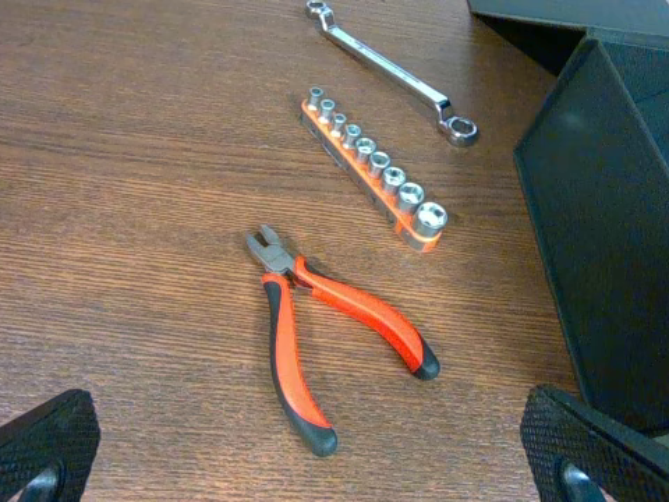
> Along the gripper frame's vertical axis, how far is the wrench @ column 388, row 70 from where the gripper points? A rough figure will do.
Up 0.05 metres
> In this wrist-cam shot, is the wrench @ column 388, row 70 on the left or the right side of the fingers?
Right
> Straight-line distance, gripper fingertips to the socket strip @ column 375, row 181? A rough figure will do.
0.17 metres
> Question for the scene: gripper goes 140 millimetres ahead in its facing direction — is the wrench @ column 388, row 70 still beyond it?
Yes
